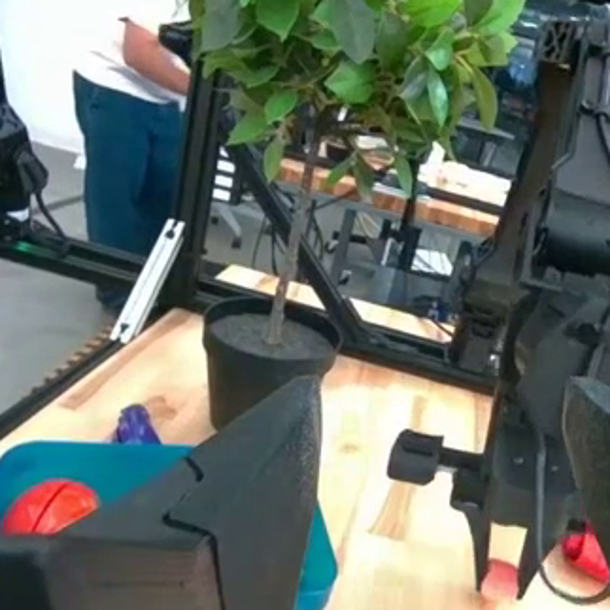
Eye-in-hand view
Left or right: where is the black pot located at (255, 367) relative to the jaws?
=> Left.
Going 78 centimeters along the direction the fingers point: short of the black pot still? (Y/N)
=> N.
